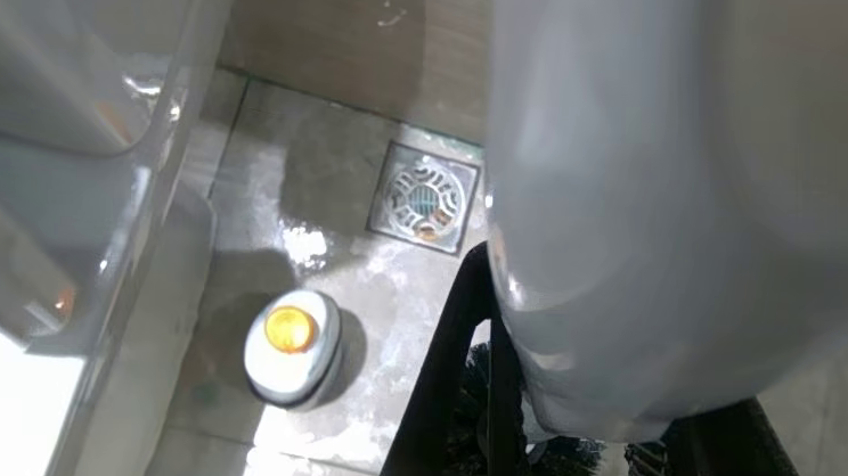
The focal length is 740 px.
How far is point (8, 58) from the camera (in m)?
0.200
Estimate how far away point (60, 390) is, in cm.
30.0
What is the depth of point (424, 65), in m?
0.651
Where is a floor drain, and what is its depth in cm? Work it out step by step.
Pixel: (424, 197)
Endpoints: (378, 185), (467, 210)
Size in pixels = √((467 − 378)² + (210 − 185)²) = 92 px
Physical size ≈ 9.6 cm
Depth = focal length × physical size / size in pixels = 740 × 9.6 / 92 = 77.2 cm
